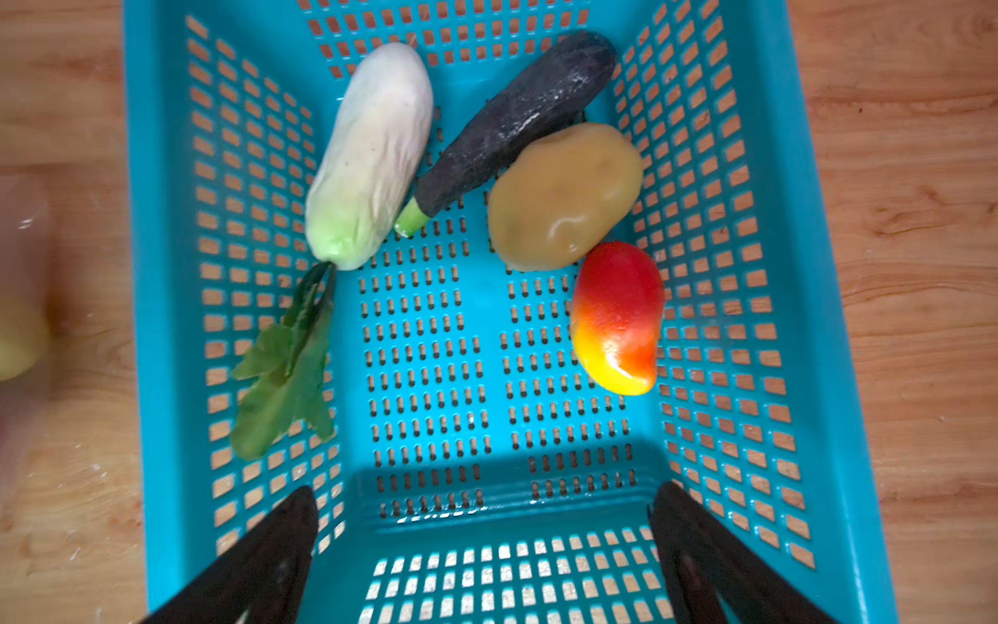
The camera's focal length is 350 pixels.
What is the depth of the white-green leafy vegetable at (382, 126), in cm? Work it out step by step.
Physical size ~ 12.5 cm
Opposite edges: (329, 261), (413, 50)
Apparent size = sqrt((413 - 329)**2 + (261 - 50)**2) = 227 px
Depth = focal length * physical size / apparent size = 350 * 12.5 / 227 = 19.3 cm
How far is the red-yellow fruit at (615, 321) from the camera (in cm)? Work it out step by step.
Physical size ~ 7.7 cm
Opposite edges: (608, 389), (625, 243)
Apparent size = sqrt((625 - 608)**2 + (389 - 243)**2) = 147 px
Depth = focal length * physical size / apparent size = 350 * 7.7 / 147 = 18.3 cm
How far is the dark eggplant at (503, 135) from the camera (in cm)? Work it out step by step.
Physical size ~ 16.3 cm
Opposite edges: (395, 229), (610, 42)
Apparent size = sqrt((610 - 395)**2 + (229 - 42)**2) = 285 px
Depth = focal length * physical size / apparent size = 350 * 16.3 / 285 = 20.0 cm
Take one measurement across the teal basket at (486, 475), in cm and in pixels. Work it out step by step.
Physical size ~ 26.5 cm
Opposite edges: (136, 312), (841, 312)
Apparent size = 841 - 136 = 705 px
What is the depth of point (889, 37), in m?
0.246
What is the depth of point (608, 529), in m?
0.210
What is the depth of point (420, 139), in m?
0.214
